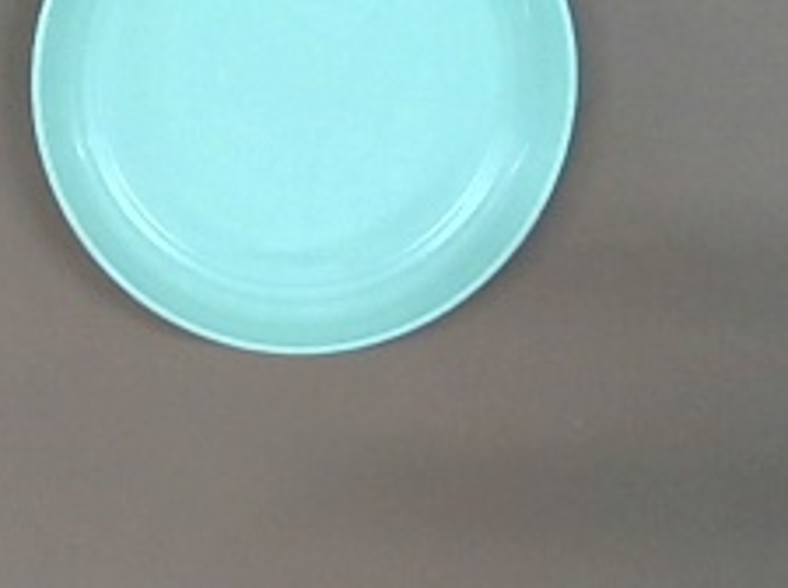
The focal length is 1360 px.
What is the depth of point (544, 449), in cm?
57.1
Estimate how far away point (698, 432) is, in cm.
57.0
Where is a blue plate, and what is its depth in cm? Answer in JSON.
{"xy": [306, 29], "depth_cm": 50.3}
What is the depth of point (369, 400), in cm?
56.2
